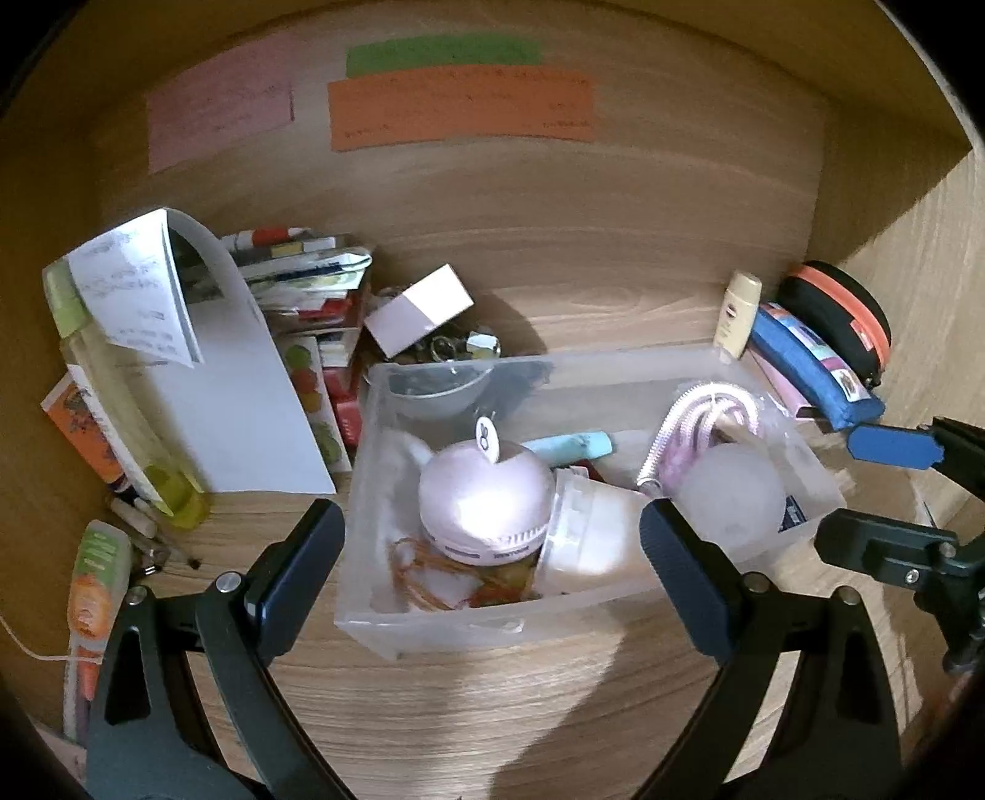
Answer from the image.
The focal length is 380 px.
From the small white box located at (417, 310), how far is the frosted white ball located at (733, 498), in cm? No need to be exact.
Around 22 centimeters.

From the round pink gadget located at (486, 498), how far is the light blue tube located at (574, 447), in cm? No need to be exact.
Around 13 centimeters.

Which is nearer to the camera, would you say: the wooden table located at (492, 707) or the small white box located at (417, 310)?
The wooden table.

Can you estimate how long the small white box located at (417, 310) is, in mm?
Around 72 millimeters.

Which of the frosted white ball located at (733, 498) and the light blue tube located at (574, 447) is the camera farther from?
The light blue tube.

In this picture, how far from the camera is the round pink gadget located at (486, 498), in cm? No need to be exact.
Around 15 centimeters.

